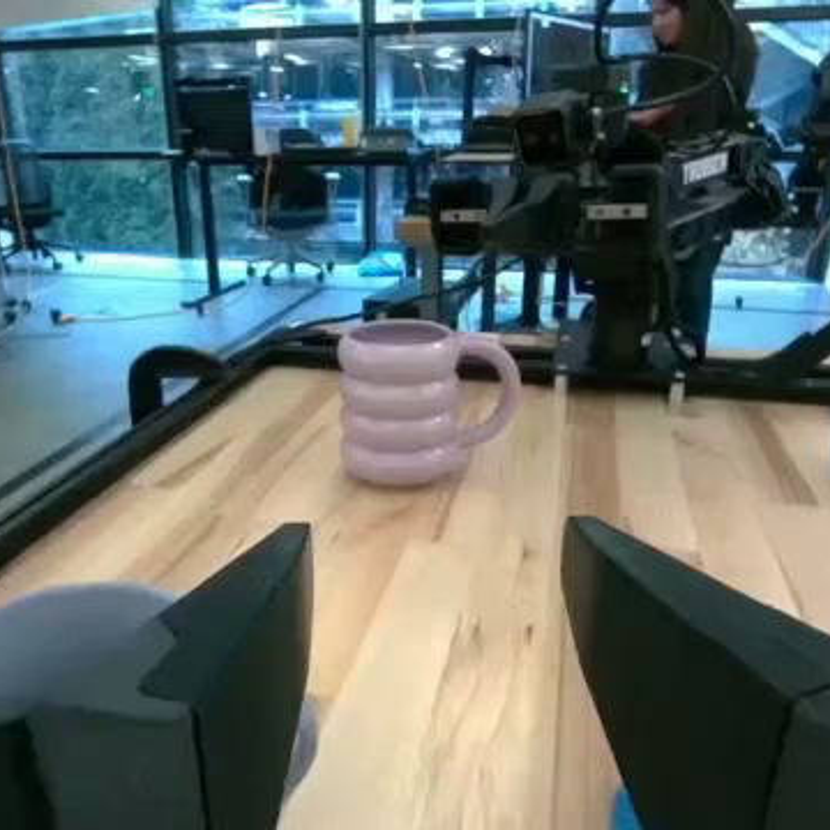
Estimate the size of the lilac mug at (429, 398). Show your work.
Physical size ≈ 11.7 cm
Edges: (429, 323), (429, 480)
Apparent size = 480 − 323 = 157 px
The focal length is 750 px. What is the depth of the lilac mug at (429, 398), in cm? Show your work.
Depth = focal length × physical size / apparent size = 750 × 11.7 / 157 = 55.9 cm
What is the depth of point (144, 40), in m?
4.446
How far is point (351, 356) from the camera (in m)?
0.515
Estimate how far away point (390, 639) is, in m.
0.383
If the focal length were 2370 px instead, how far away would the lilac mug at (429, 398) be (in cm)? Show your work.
Depth = focal length × physical size / apparent size = 2370 × 11.7 / 157 = 176.6 cm
